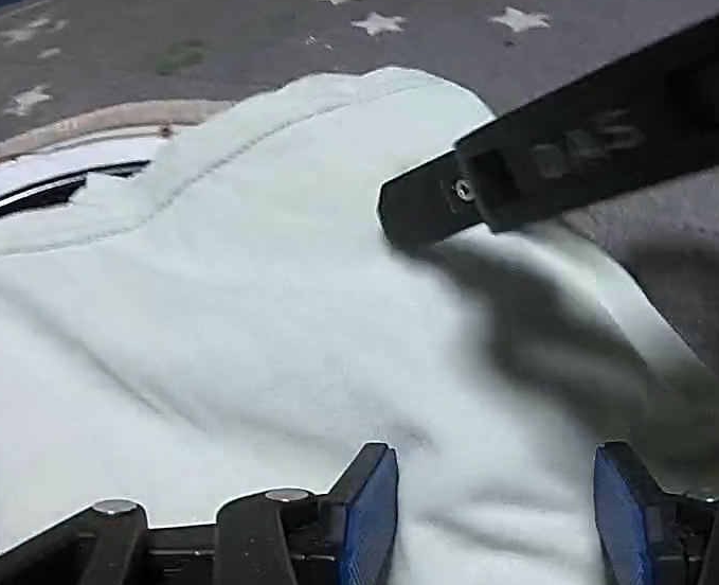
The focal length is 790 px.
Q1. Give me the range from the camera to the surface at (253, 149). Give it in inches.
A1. 8.8 in.

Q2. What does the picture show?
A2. A gripper with blue-padded jaws is over a pale cloth, with a second black gripper or tool reaching in from the upper right and a grey star-patterned surface behind.

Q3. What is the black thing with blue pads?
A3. a robot gripper

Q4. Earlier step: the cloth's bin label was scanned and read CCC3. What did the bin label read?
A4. The bin label read CCC3.

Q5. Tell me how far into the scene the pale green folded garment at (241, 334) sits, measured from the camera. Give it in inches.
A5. 7.5 in.

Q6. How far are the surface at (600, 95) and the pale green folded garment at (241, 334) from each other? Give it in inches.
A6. 4.5 in.

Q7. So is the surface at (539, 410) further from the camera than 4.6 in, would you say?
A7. Yep.

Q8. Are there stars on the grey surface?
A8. Yes, the grey surface has pale stars on it.

